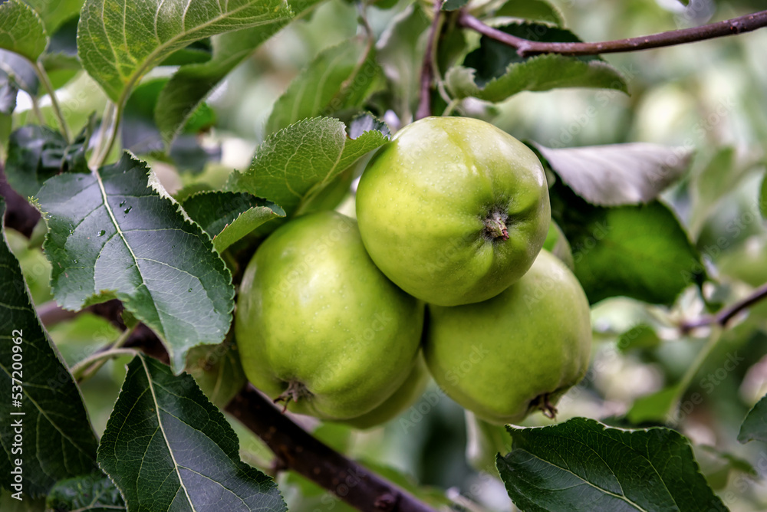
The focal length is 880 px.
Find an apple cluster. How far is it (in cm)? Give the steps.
Position in the image: (419, 289)
Edges: (241, 350), (548, 231)
Span in pixels = √((548 - 241)² + (350 - 231)²) = 329 px
True span ≈ 12.0 cm
Depth = focal length × true span / span in pixels = 880 × 12.0 / 329 = 32.1 cm
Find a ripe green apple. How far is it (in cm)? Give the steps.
Position in the image: (324, 320)
Edges: (282, 225), (363, 412)
Span in pixels = √((363 - 282)² + (412 - 225)²) = 204 px
True span ≈ 7.5 cm
Depth = focal length × true span / span in pixels = 880 × 7.5 / 204 = 32.4 cm
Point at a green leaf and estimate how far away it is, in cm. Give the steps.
Position in the image: (136, 254)
Edges: (47, 181), (225, 333)
Span in pixels = √((225 - 47)² + (333 - 181)²) = 234 px
True span ≈ 7.9 cm
Depth = focal length × true span / span in pixels = 880 × 7.9 / 234 = 29.7 cm
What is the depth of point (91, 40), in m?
0.34
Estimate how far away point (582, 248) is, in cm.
40.6
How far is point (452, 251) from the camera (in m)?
0.30
